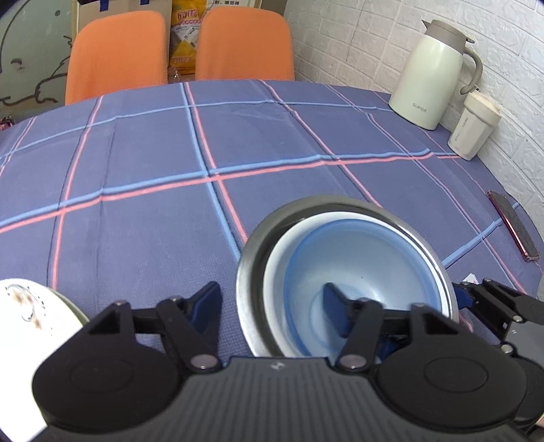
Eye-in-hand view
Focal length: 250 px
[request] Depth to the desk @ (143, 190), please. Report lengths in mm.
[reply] 204
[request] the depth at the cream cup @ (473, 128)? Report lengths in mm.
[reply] 380
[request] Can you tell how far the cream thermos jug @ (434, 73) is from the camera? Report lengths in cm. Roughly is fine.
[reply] 39
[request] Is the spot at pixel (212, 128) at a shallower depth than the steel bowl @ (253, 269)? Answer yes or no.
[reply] no
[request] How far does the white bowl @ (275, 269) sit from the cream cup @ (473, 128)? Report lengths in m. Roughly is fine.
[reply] 0.52
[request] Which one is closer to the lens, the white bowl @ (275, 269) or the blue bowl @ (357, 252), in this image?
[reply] white bowl
